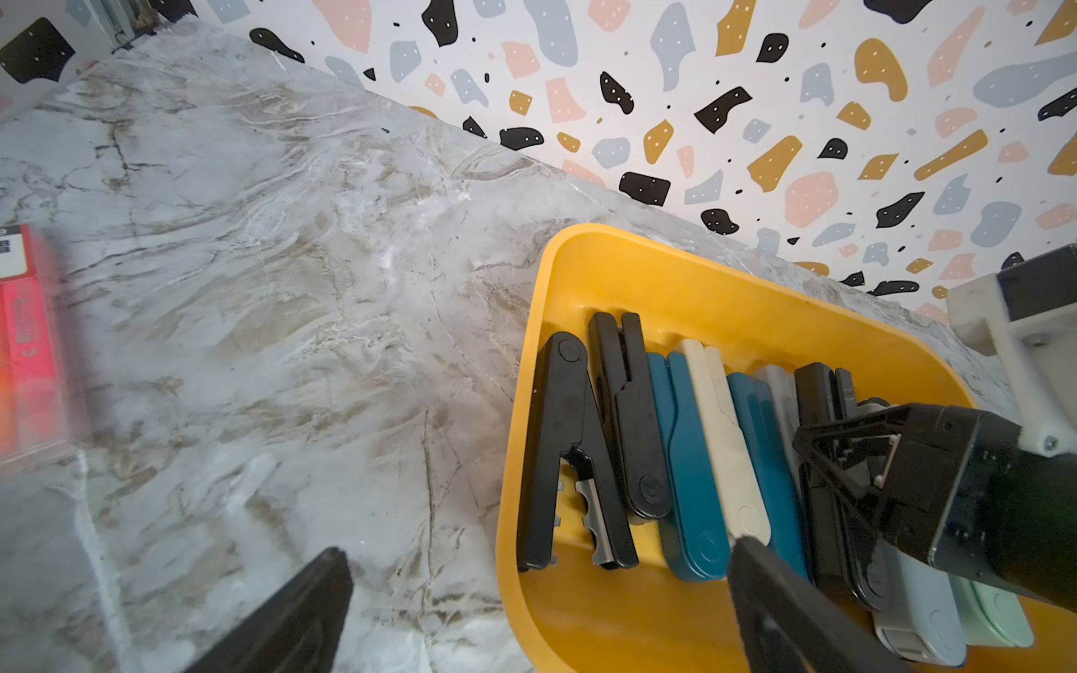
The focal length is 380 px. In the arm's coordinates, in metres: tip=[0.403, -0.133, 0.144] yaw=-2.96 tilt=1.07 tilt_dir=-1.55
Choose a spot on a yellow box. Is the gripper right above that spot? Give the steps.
Yellow box: at (592, 618)
Spot straight below the gripper: (461, 589)
Offset right in the picture ≈ 0.072 m
Offset up in the picture ≈ -0.011 m
Picture right, in the arm's axes = (cos(yaw), sin(yaw)) = (cos(-2.96), sin(-2.96)) = (-0.984, -0.181)
Picture up, in the arm's axes = (-sin(yaw), cos(yaw)) = (0.181, -0.984)
Move = offset right × picture right + offset up × picture up = 0.072 × (-0.984, -0.181) + (-0.011) × (0.181, -0.984) = (-0.073, -0.002) m
Target = tip + move = (0.403, -0.133) + (-0.073, -0.002) = (0.330, -0.135) m
Length of the move = √((-0.073)² + (-0.002)²) = 0.073 m
Lined up (within 0.02 m)? 0.073 ≥ 0.02, so no
